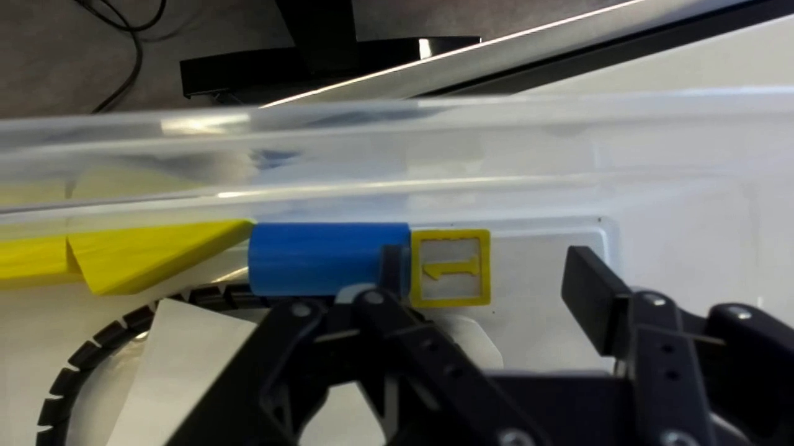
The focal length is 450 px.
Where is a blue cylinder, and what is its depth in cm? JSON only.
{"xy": [310, 257], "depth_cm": 16.9}
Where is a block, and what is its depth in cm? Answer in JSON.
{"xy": [128, 257], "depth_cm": 16.4}
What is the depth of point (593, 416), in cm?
8.5
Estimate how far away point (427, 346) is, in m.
0.095
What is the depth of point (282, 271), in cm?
16.9
